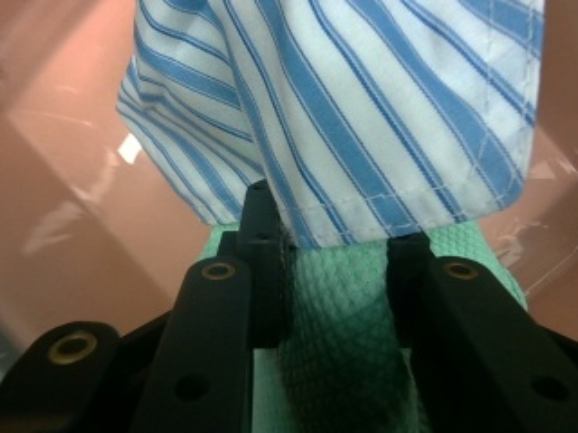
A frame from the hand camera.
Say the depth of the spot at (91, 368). 2 in
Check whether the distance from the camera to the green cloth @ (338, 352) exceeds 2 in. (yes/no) yes
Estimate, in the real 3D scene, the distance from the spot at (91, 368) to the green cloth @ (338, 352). 2 in
